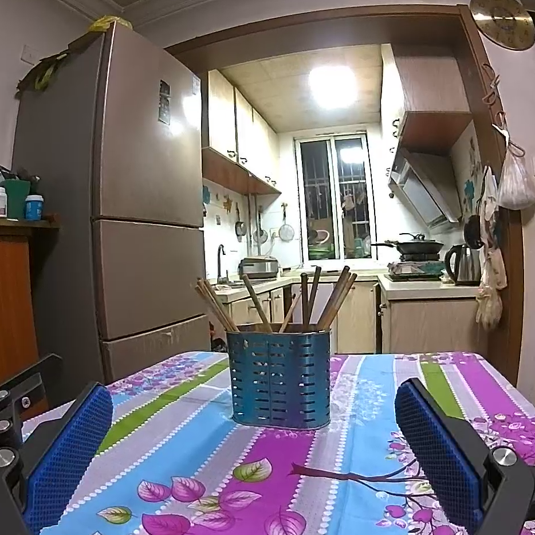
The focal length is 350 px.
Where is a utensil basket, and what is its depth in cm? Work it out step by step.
Position in the image: (280, 373)
Opposite edges: (231, 376), (329, 376)
Apparent size = 329 - 231 = 98 px
Real size ≈ 13.8 cm
Depth = focal length · real size / apparent size = 350 · 13.8 / 98 = 49.3 cm
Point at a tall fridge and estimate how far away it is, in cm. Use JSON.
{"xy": [109, 138], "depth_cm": 92.7}
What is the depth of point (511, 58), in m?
1.020
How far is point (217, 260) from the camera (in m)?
2.770
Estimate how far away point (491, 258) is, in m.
1.239
